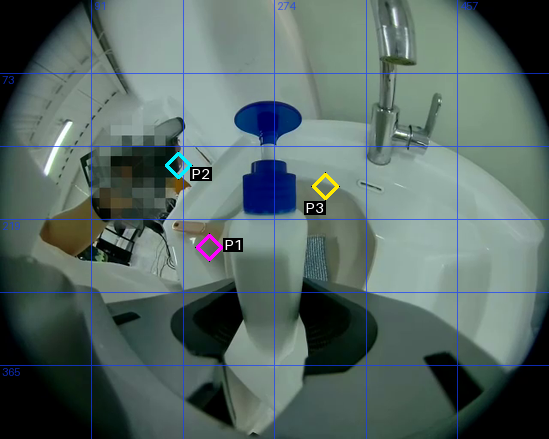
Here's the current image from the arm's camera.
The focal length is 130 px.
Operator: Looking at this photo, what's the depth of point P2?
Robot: 200 millimeters.
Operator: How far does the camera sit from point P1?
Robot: 299 millimeters.
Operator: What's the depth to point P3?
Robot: 290 millimeters.
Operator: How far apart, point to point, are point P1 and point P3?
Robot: 318 millimeters.
